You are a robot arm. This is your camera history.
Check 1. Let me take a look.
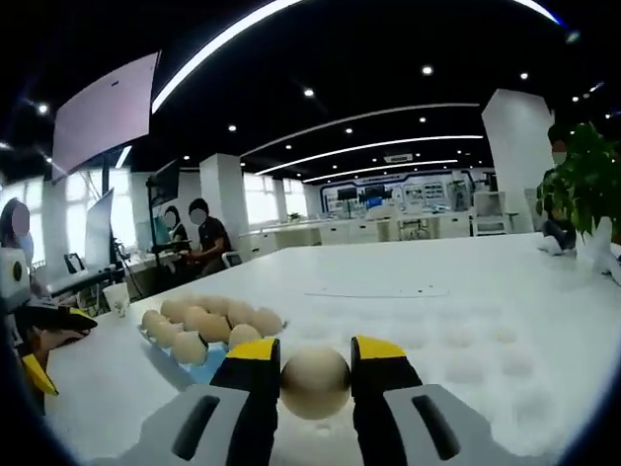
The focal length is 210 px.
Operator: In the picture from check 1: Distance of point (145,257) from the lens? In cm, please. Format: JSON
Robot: {"result_cm": 173.6}
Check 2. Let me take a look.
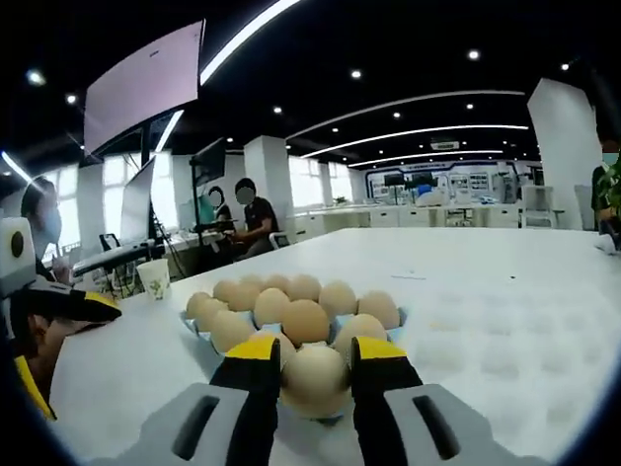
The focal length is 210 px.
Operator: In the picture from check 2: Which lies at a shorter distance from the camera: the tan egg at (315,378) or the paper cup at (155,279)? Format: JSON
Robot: {"result": "tan egg"}
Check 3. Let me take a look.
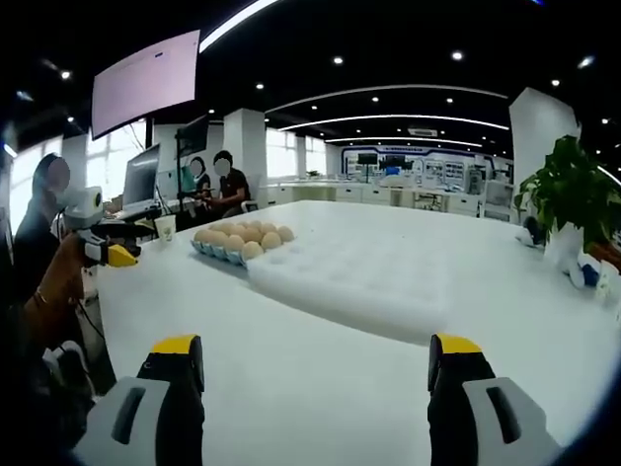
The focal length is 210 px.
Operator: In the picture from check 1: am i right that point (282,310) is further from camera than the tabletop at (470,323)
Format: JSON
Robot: {"result": true}
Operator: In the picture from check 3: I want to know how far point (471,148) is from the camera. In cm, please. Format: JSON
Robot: {"result_cm": 461.4}
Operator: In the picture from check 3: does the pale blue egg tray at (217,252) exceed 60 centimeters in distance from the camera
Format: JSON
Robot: {"result": false}
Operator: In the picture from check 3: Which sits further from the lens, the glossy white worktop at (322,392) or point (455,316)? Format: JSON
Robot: {"result": "point (455,316)"}
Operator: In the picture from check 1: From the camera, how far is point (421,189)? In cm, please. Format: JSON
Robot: {"result_cm": 533.6}
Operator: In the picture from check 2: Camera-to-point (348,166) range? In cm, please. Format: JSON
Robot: {"result_cm": 598.0}
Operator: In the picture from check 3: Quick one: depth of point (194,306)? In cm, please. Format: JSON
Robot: {"result_cm": 24.8}
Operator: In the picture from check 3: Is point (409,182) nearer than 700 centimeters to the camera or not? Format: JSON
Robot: {"result": true}
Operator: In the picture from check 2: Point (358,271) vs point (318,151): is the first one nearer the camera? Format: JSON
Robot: {"result": true}
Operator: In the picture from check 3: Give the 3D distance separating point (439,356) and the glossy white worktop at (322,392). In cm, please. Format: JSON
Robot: {"result_cm": 10.9}
